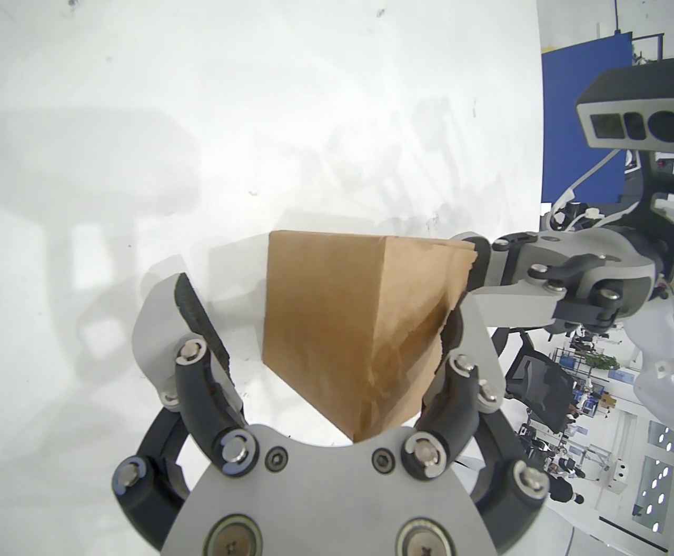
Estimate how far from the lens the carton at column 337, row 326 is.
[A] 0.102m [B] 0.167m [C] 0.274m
[A] 0.102m

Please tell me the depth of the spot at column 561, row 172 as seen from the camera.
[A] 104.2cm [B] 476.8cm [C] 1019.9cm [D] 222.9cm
[A] 104.2cm

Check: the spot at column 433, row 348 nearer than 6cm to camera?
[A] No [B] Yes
[A] No

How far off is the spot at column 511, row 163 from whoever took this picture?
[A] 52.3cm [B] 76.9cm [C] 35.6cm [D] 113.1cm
[C] 35.6cm

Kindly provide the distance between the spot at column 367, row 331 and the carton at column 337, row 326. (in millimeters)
15mm.

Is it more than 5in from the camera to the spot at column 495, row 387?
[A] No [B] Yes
[A] No

